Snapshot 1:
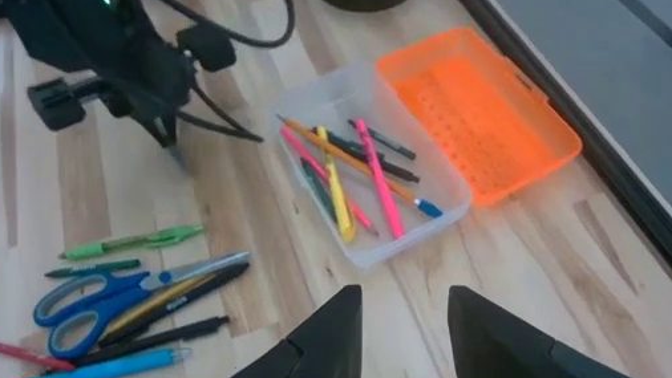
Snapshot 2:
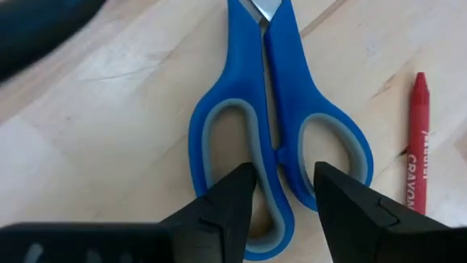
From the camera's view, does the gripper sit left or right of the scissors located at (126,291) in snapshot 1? right
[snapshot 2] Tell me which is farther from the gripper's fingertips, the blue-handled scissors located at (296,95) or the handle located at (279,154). blue-handled scissors
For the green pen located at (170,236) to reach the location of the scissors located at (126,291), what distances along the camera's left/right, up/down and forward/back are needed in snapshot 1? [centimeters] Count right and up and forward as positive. (-2.7, -4.9, -2.9)
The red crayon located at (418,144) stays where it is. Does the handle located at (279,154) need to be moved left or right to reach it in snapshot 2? right
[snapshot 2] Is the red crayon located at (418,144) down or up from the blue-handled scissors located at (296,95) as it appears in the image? down
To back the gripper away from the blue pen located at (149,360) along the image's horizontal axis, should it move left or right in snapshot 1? right
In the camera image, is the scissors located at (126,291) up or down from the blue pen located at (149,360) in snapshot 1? up
